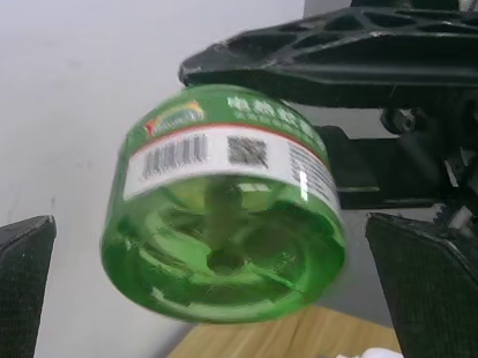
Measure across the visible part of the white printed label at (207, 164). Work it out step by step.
True span ≈ 4.1 cm
Opposite edges: (130, 160), (328, 171)
Span in pixels = sqrt((328 - 130)^2 + (171 - 160)^2) = 198 px
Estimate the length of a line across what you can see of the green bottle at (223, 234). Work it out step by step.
True span ≈ 5.5 cm
Opposite edges: (223, 86), (223, 322)
Span in pixels = 322 - 86 = 236 px
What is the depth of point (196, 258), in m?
0.098
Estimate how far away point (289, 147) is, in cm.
8.9
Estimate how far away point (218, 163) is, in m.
0.083
